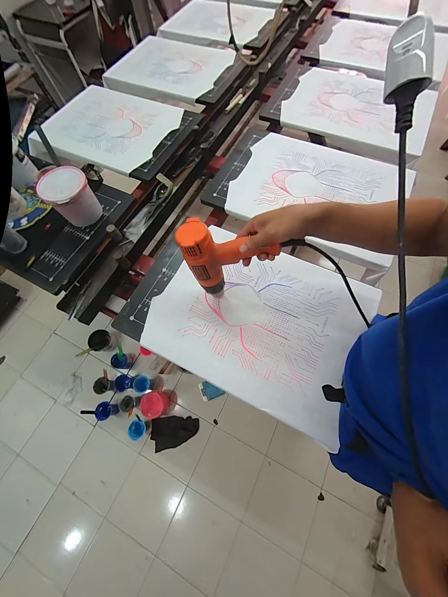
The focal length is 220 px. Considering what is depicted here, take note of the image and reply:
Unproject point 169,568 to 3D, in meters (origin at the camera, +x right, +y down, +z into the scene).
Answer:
(-0.274, 1.358, 1.089)

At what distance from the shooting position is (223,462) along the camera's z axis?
1.22m

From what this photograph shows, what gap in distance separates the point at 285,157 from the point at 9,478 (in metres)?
2.14

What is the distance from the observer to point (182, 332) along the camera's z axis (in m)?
0.55

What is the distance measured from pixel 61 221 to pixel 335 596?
201.6 centimetres

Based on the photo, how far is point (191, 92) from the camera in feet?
3.42

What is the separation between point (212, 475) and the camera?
1.20 meters

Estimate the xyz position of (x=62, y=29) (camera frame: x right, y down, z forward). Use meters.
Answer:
(-1.232, -2.053, 1.655)

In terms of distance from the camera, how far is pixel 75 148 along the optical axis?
85.3 cm

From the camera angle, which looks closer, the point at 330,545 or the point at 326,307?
the point at 326,307

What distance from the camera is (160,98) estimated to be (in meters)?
1.00

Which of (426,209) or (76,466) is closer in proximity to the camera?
(426,209)

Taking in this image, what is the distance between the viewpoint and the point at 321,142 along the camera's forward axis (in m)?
0.85

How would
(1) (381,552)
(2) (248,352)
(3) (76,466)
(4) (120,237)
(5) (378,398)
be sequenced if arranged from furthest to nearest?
(3) (76,466), (1) (381,552), (4) (120,237), (2) (248,352), (5) (378,398)

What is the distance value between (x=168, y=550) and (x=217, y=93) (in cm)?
221.4

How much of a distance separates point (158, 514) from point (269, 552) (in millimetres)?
594

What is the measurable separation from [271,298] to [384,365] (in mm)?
293

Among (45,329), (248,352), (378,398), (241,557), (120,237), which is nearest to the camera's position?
(378,398)

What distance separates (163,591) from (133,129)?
214.4 centimetres

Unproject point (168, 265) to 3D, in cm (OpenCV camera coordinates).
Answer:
(-16.1, -9.7, 63.1)

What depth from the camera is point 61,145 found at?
2.797ft

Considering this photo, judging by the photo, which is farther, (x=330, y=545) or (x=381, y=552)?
(x=330, y=545)

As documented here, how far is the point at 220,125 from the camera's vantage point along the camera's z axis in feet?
2.83
